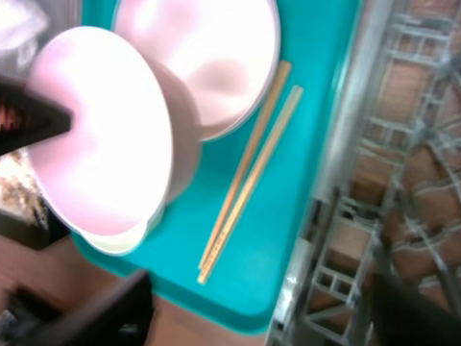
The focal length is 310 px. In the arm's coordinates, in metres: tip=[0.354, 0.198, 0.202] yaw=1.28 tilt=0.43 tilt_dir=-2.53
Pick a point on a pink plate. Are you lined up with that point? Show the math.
Pink plate: pixel (211, 38)
Where the gripper would land: (320, 201)
Gap right in the image ≈ -0.127 m
Gap up in the image ≈ 0.129 m
Image right, in the arm's axes = (cos(yaw), sin(yaw)) = (cos(1.28), sin(1.28)) = (0.287, 0.958)
Image up, in the arm's axes = (-sin(yaw), cos(yaw)) = (-0.958, 0.287)
Move = gap right × image right + gap up × image up = -0.127 × (0.287, 0.958) + 0.129 × (-0.958, 0.287) = (-0.160, -0.085) m
New position = tip + move = (0.354, 0.198) + (-0.160, -0.085) = (0.194, 0.113) m
Length of the move = √((-0.160)² + (-0.085)²) = 0.181 m
Lined up (within 0.02 m)? 0.181 ≥ 0.02, so no
